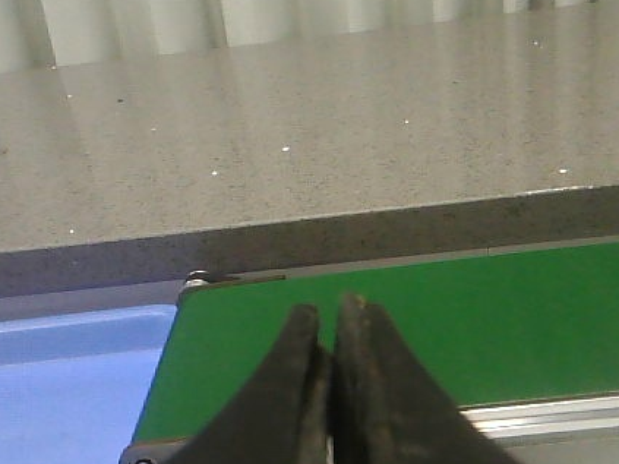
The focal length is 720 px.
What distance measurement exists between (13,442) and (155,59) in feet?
2.44

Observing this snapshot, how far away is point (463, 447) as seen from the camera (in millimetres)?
75

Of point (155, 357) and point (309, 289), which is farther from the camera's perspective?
point (155, 357)

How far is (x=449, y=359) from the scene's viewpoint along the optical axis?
0.42 metres

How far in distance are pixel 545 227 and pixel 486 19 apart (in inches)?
24.90

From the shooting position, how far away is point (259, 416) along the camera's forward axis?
8.1cm

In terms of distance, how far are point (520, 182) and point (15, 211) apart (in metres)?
0.43

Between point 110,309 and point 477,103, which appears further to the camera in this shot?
point 477,103

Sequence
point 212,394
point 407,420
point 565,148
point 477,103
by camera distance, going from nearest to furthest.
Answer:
point 407,420, point 212,394, point 565,148, point 477,103

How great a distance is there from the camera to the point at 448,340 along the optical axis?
17.05 inches

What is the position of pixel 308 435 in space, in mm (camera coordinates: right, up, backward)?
(0, -23, -83)

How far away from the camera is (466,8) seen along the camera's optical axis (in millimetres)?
1093

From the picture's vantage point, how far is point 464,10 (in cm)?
109.4

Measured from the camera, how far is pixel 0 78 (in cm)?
114.0

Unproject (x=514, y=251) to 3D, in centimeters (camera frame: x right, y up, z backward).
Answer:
(15.8, -1.5, -55.0)

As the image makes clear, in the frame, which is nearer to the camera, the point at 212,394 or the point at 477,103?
the point at 212,394

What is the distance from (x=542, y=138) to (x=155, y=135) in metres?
0.40

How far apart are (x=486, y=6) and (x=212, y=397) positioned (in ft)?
2.87

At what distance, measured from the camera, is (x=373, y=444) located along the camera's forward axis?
80mm

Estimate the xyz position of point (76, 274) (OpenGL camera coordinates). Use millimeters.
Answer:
(-183, -33, -579)

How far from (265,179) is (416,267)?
181mm

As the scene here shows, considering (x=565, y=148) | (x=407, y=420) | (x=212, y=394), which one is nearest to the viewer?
(x=407, y=420)

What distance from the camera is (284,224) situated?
55.3 centimetres
